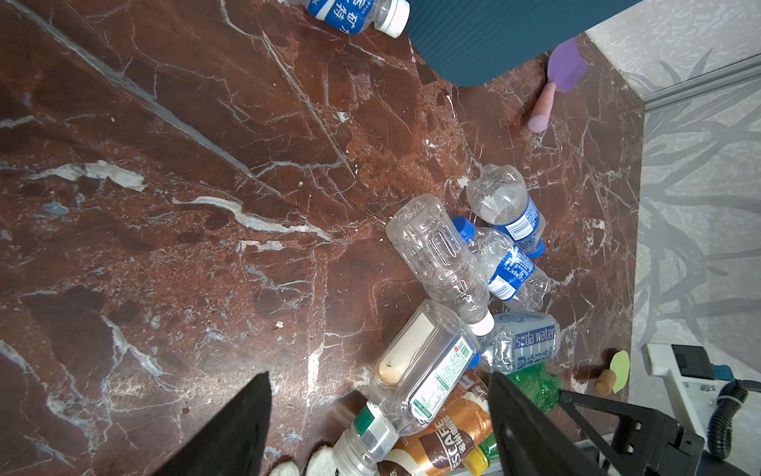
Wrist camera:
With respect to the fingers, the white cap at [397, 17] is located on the right.
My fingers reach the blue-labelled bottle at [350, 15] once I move 0.022 meters to the left, 0.145 meters up and 0.228 meters forward.
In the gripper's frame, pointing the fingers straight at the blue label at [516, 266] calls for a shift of 0.171 meters to the right and 0.088 meters down.
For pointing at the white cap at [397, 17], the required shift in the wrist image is up.
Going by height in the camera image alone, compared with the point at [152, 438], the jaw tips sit higher.
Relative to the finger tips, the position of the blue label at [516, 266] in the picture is higher.
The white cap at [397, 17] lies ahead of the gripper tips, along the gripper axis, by 0.251 meters.
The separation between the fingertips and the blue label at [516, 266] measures 0.287 meters.
